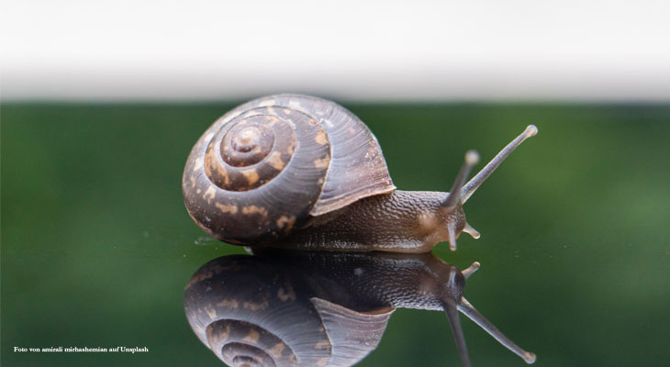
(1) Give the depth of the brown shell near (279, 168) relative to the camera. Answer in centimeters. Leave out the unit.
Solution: 9.8
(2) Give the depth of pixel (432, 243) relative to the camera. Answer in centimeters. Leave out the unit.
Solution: 10.5
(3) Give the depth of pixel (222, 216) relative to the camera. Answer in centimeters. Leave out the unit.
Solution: 9.9
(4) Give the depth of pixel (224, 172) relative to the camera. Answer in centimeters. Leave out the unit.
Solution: 9.8
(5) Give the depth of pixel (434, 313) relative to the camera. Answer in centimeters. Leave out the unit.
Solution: 8.4
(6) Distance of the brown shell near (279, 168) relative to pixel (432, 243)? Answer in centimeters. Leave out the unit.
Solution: 2.0
